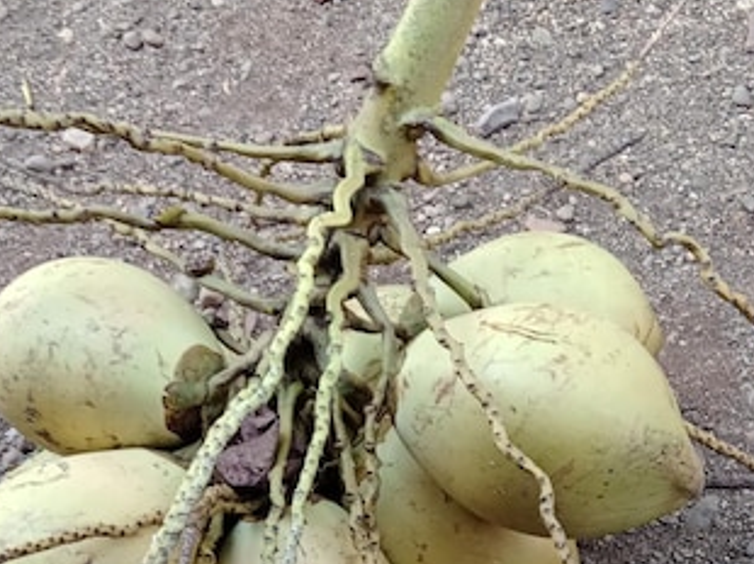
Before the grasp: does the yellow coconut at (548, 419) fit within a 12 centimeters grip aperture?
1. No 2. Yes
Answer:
1
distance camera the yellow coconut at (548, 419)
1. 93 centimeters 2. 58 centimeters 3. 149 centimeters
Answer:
3
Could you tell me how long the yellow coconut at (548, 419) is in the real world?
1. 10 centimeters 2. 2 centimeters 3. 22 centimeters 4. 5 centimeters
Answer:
3
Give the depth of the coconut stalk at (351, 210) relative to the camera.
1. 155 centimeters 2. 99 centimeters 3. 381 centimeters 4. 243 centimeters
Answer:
1
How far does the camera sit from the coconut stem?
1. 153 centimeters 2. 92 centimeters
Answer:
1
